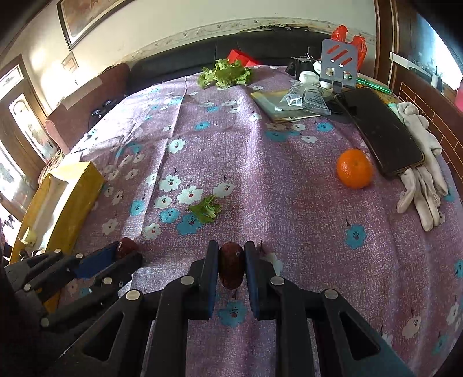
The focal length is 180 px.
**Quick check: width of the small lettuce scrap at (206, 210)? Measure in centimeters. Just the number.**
2.4

